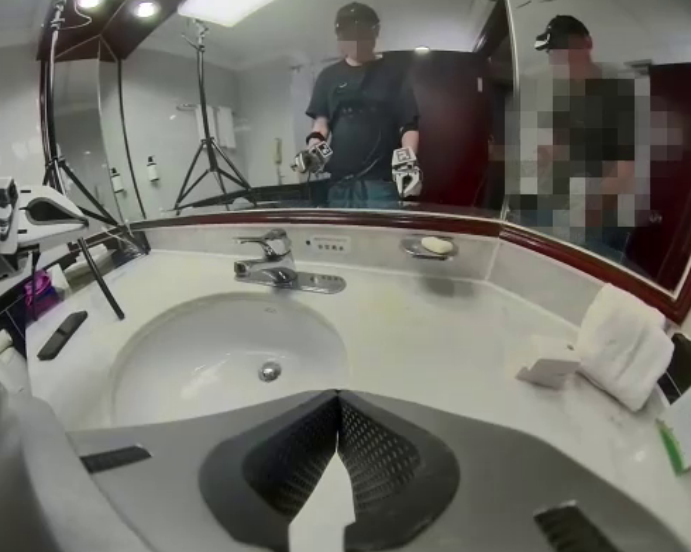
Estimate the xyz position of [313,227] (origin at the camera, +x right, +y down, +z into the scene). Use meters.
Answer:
(-0.073, -0.112, 0.479)

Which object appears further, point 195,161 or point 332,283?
point 195,161

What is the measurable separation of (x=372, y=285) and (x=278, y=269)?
0.634ft

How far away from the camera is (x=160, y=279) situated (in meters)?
0.49

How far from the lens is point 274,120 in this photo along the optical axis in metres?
1.61

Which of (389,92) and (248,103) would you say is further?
(248,103)

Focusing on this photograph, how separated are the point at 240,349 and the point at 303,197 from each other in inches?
69.86

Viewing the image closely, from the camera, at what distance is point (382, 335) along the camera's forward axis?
309mm

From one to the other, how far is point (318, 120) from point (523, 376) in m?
1.21

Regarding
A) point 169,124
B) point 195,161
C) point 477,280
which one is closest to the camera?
point 477,280

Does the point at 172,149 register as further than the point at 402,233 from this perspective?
Yes

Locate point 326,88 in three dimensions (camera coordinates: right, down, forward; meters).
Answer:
(-0.084, -0.910, 0.834)

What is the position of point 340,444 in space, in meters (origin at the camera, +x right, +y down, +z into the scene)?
(-0.002, 0.088, 0.094)

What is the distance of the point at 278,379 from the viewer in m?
0.42

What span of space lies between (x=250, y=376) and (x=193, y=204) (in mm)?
1570

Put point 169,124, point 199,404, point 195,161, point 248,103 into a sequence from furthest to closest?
point 248,103 → point 169,124 → point 195,161 → point 199,404

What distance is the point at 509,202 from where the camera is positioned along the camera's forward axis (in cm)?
35.1

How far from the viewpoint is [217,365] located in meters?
0.42

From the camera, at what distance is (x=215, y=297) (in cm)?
42.0

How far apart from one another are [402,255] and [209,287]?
1.457 ft

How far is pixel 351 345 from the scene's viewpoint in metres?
0.29

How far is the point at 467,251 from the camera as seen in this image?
1.332 ft

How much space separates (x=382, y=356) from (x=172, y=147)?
179.8 centimetres
